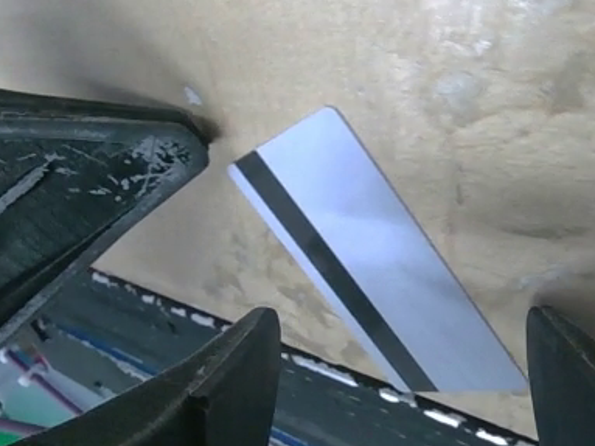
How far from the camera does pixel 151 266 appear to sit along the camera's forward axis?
10.91 inches

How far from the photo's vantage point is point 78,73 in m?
0.215

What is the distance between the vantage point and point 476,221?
138mm

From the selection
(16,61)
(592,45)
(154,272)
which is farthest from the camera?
(154,272)

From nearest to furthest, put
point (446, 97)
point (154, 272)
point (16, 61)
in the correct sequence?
point (446, 97)
point (16, 61)
point (154, 272)

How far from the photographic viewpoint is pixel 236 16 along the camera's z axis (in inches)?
5.90

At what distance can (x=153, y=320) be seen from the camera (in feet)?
1.019

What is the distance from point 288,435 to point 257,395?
16.9 centimetres

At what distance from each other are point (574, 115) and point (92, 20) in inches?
5.29

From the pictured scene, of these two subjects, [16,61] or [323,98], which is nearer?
[323,98]

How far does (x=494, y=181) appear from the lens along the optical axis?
0.128 meters

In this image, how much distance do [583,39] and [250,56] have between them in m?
0.078

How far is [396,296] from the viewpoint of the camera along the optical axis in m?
0.174

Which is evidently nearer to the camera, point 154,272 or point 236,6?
point 236,6

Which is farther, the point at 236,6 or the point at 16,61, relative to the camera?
the point at 16,61

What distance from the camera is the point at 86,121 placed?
0.167 meters

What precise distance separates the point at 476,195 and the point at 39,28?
0.476 ft

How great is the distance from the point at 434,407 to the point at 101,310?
20.3 cm

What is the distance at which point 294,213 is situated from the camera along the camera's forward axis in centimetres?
18.2

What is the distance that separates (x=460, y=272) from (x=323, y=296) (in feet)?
0.187

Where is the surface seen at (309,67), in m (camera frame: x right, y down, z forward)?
(0.003, -0.032, 0.144)

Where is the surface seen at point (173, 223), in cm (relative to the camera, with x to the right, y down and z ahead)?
(-4.1, 0.0, 23.8)

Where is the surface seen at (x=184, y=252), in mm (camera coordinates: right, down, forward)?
(-38, 11, 247)
